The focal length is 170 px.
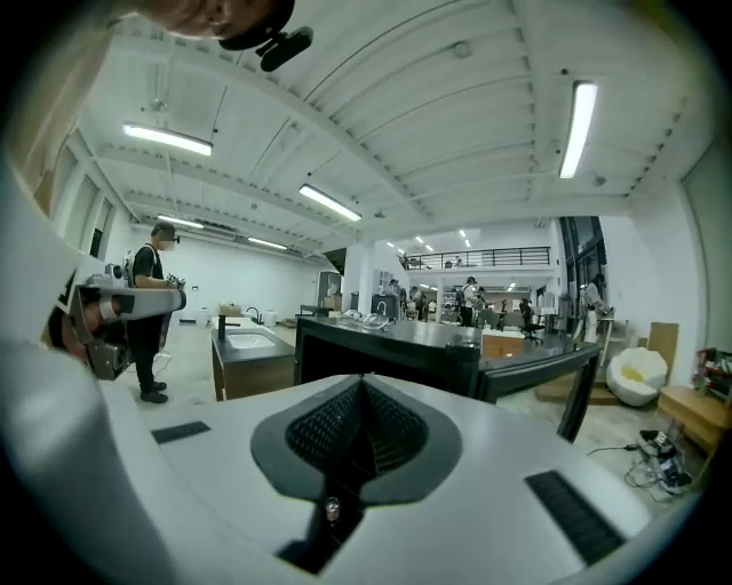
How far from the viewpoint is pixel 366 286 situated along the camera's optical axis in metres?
4.130

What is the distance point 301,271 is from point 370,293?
2.831 meters

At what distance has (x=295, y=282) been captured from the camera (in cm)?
564.8

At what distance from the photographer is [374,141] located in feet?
5.437

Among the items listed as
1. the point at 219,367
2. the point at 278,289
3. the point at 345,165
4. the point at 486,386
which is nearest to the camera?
the point at 486,386

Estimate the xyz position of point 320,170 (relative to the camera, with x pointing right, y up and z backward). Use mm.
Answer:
(-654, 1779, -2226)

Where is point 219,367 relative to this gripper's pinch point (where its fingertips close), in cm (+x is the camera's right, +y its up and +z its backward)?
(-133.7, -65.9, -112.6)

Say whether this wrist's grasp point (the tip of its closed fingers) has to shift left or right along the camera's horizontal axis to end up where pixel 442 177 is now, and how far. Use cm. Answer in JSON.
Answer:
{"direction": "right", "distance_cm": 113.7}

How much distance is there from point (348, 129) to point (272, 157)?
115.2cm

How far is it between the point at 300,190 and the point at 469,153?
7.596ft

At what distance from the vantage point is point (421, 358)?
0.210 m

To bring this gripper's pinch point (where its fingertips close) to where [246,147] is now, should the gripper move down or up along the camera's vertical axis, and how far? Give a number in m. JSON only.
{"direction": "up", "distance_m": 1.947}

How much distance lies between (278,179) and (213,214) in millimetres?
2491

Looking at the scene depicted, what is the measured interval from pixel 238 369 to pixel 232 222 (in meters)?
4.534

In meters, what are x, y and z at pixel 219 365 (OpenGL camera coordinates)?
(-1.339, -0.689, -1.234)

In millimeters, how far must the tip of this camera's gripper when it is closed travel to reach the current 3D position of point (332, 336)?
234

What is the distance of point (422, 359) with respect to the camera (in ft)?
0.683

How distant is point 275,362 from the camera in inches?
36.18

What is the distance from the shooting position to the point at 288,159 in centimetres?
195.0

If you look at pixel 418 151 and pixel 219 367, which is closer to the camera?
pixel 219 367

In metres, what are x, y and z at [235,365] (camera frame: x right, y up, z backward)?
(-0.678, -0.391, -0.736)

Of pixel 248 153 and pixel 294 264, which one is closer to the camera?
pixel 248 153

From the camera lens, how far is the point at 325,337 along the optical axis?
34.3 centimetres

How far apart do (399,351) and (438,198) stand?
3.206 m

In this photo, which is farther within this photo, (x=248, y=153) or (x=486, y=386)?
(x=248, y=153)

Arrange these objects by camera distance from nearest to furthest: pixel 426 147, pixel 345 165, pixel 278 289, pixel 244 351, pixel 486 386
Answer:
pixel 486 386 → pixel 244 351 → pixel 426 147 → pixel 345 165 → pixel 278 289

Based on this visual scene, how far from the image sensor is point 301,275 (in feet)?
18.644
